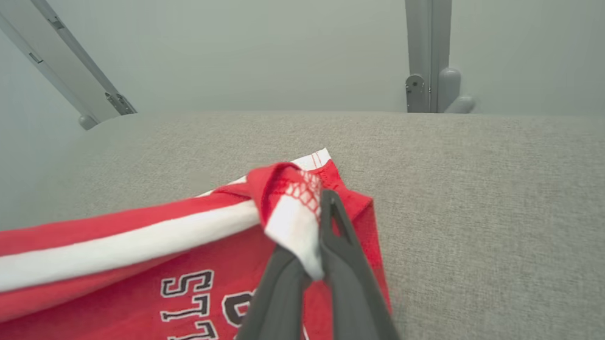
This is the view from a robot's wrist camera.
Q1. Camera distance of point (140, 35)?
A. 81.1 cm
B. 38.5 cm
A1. A. 81.1 cm

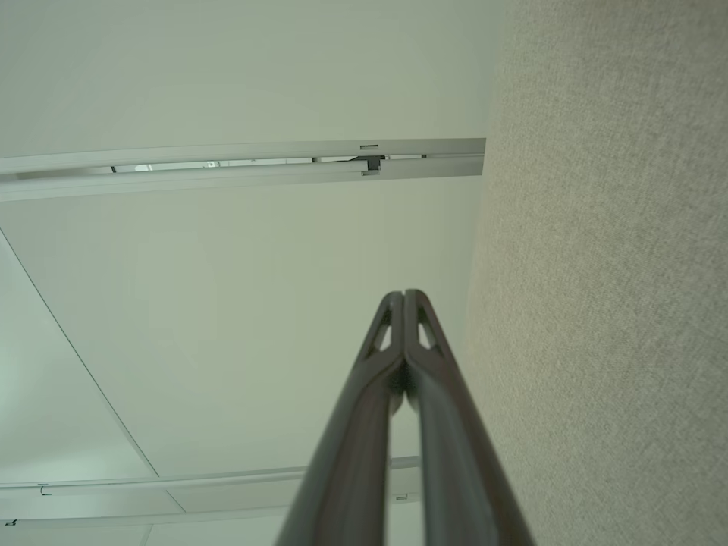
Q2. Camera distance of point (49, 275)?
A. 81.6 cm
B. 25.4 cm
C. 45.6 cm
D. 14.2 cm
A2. A. 81.6 cm

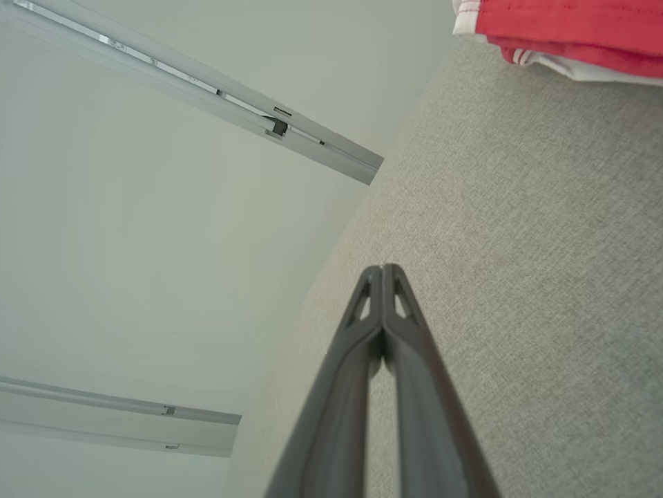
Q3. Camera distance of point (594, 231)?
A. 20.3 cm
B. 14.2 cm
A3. B. 14.2 cm

